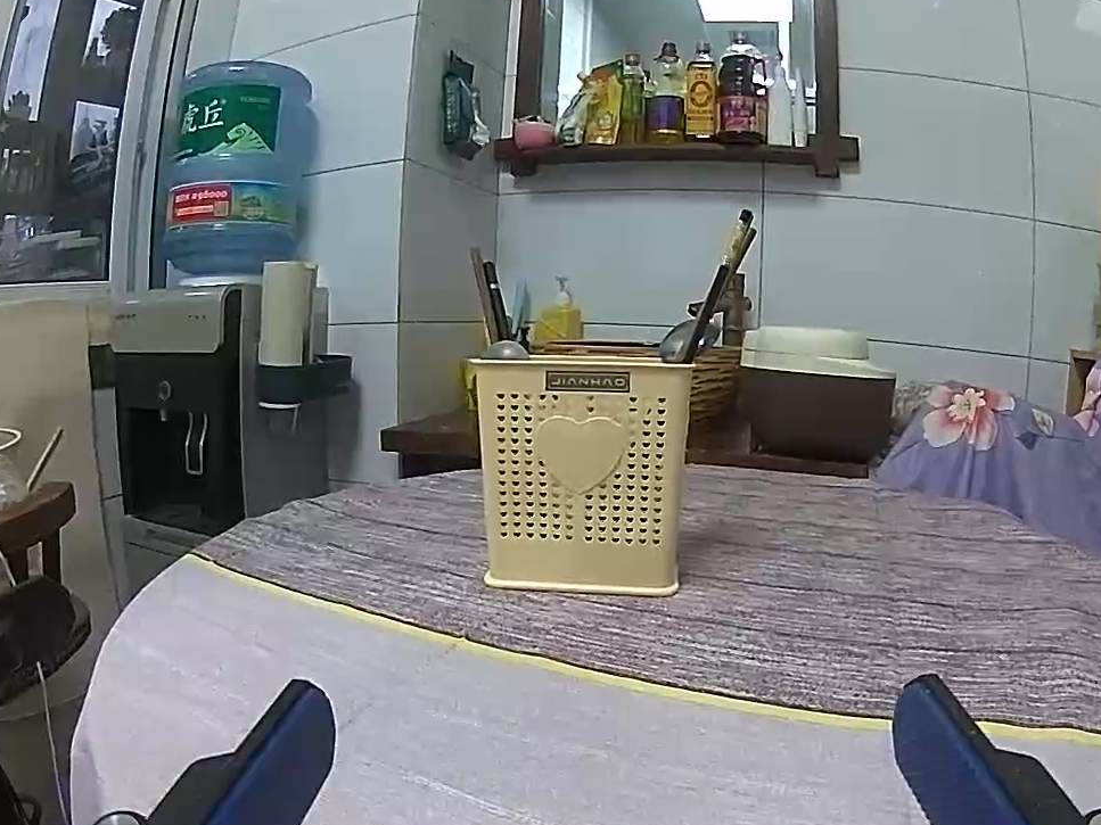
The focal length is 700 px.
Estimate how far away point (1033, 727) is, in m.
0.285
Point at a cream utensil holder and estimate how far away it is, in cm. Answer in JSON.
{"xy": [583, 440], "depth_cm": 44.6}
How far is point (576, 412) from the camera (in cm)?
44.2
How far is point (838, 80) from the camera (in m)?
1.236
